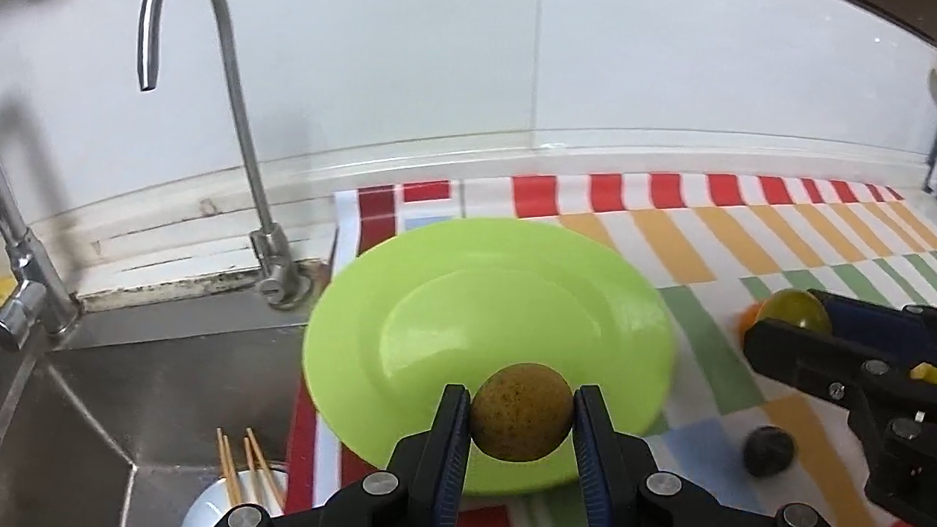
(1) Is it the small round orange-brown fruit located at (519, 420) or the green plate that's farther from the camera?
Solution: the green plate
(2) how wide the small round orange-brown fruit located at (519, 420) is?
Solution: 26 millimetres
